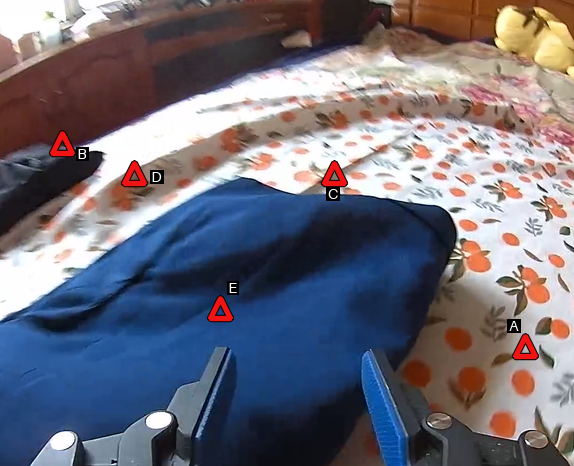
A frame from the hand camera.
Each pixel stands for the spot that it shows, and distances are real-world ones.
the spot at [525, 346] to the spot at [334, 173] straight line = 10 in
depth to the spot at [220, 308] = 7 in
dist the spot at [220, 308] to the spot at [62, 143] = 40 in
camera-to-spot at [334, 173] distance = 14 in
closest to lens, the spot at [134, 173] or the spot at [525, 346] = the spot at [525, 346]
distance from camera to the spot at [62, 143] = 34 in
